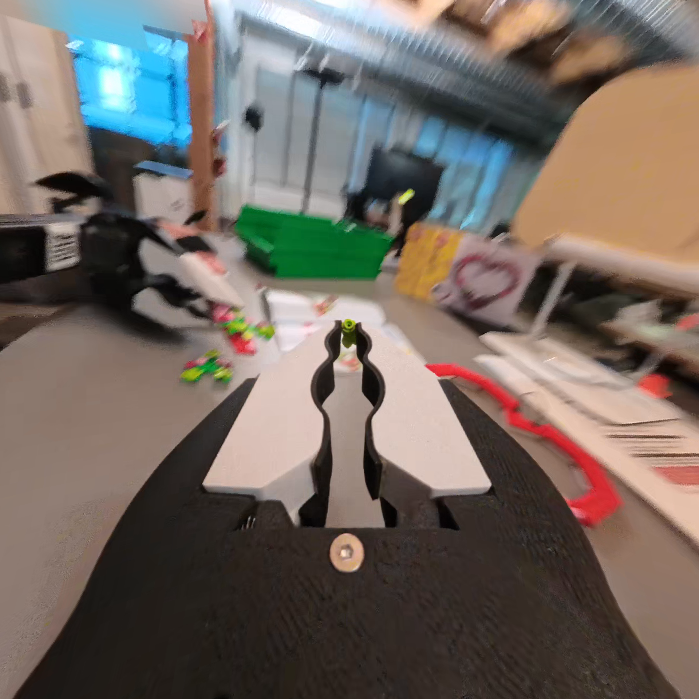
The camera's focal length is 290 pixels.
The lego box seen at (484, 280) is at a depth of 22.5 inches.
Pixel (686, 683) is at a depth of 5.4 inches.
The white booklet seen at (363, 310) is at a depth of 17.8 inches.
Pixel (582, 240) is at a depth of 15.3 inches.
